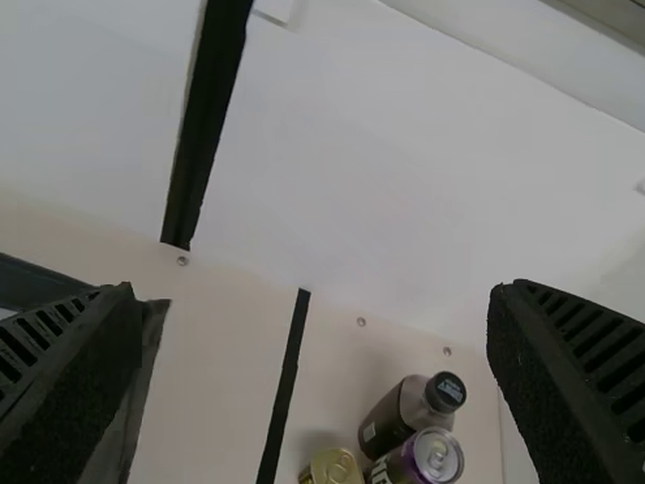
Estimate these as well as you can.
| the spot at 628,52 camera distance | 56.9cm |
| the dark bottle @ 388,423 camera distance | 54.3cm |
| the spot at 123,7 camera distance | 46.0cm |
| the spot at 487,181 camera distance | 53.7cm |
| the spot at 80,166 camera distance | 60.8cm |
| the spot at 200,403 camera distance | 57.5cm |
